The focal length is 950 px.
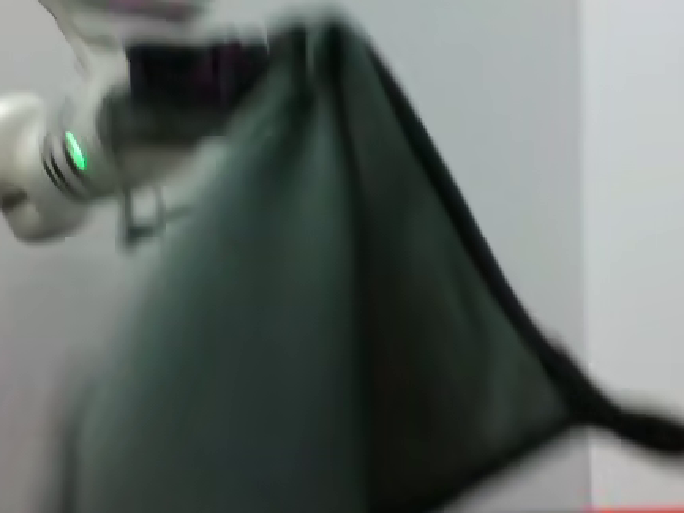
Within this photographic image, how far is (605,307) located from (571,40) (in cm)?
27.0

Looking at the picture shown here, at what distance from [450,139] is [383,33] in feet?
0.387

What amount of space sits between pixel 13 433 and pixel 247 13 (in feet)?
1.302

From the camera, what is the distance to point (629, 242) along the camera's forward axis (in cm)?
89.2

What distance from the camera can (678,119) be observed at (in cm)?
84.1

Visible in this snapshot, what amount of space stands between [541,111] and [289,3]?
27.4 centimetres

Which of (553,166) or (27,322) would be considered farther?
(553,166)

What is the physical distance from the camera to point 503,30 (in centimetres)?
93.0

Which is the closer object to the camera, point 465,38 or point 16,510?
point 16,510

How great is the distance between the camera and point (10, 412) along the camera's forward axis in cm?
73.9

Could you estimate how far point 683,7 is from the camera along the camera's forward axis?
33.05 inches

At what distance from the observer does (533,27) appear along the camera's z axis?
94.4 cm

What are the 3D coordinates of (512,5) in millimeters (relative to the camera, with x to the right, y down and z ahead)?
(168, -247, 936)

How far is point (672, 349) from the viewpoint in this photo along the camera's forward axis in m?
0.829

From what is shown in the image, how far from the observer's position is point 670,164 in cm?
84.7

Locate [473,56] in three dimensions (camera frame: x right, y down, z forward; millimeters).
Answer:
(126, -193, 915)

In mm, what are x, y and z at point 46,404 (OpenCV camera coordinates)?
(-229, 115, 749)

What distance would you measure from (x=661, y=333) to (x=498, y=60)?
0.298m

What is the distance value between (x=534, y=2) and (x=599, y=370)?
365mm

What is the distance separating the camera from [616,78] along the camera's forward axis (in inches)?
36.13
